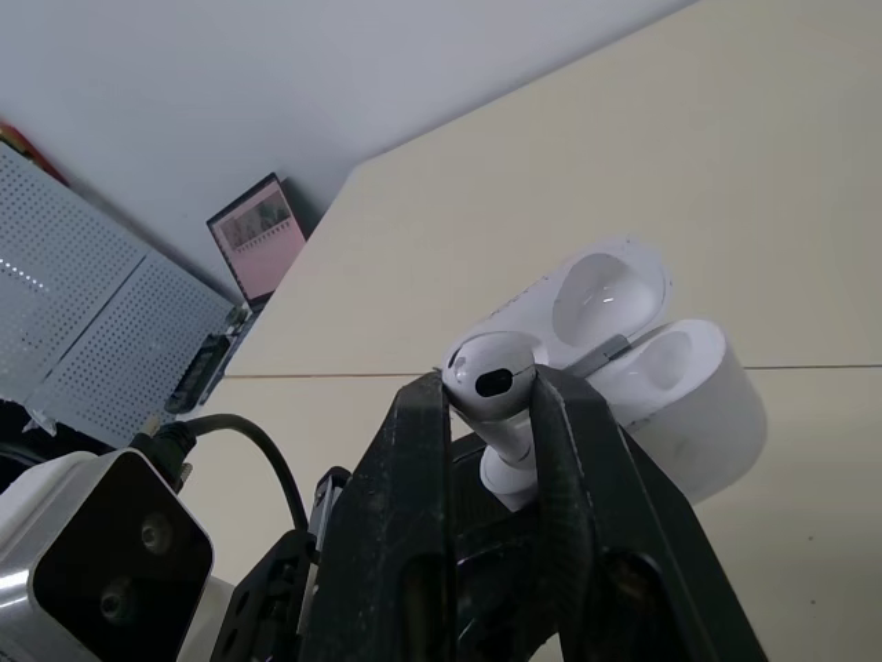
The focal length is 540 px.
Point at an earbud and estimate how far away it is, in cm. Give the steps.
Pixel: (488, 375)
Endpoints: (443, 377), (534, 377)
Span in pixels = 534 - 443 = 91 px
Actual span ≈ 1.6 cm
Depth = focal length × actual span / span in pixels = 540 × 1.6 / 91 = 9.5 cm
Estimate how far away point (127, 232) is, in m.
1.369
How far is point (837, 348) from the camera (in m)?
0.234
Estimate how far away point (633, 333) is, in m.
0.103
